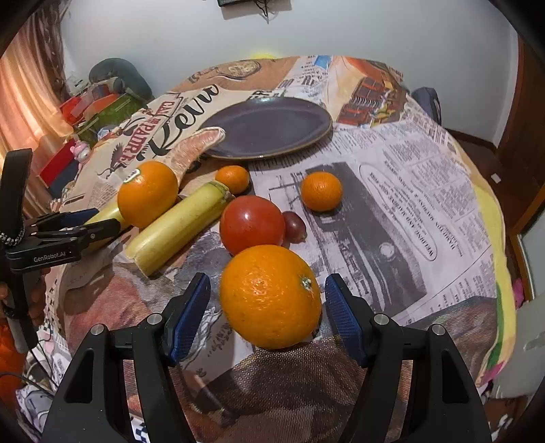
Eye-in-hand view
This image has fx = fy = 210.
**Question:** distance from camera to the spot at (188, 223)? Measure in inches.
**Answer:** About 6.7 inches.

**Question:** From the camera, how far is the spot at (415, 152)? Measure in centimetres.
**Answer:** Its depth is about 21.5 centimetres.

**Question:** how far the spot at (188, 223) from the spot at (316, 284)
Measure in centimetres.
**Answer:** That's roughly 11.6 centimetres.

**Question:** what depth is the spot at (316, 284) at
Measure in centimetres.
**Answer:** It's about 10.8 centimetres away.

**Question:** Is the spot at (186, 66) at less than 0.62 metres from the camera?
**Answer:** No

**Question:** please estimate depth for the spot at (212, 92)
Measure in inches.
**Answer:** The camera is 16.2 inches from the spot at (212, 92).

